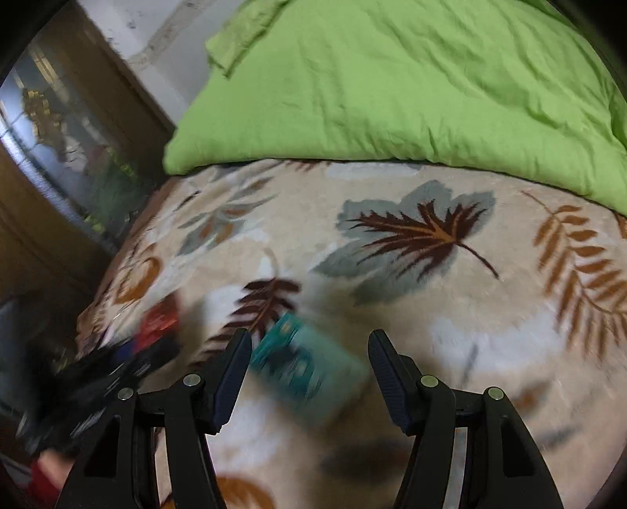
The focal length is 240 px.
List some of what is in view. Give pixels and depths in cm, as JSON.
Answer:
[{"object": "blurred teal packet", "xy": [310, 364], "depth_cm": 14.1}, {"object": "red wrapper", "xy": [159, 323], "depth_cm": 15.5}]

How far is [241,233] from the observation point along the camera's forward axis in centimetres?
26.6

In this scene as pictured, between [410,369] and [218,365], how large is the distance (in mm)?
77

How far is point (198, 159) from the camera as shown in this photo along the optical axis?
16.07 inches

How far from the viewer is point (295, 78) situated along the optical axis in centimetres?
25.1

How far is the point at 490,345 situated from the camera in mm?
115

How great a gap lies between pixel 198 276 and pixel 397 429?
23.3cm

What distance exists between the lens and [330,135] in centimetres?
26.1

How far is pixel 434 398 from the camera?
6.4 centimetres

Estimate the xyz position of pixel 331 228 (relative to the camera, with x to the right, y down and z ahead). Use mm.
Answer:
(21, -40, 228)

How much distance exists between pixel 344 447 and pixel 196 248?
0.284 metres

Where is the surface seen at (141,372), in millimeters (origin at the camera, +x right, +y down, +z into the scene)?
(-121, 73, 130)

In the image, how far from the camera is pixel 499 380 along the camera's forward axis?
3.98 inches

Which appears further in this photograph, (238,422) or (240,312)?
(240,312)

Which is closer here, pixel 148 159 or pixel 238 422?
pixel 238 422

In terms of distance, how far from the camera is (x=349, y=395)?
5.52 inches

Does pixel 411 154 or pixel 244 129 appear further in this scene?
pixel 244 129

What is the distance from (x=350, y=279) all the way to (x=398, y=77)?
24.5cm
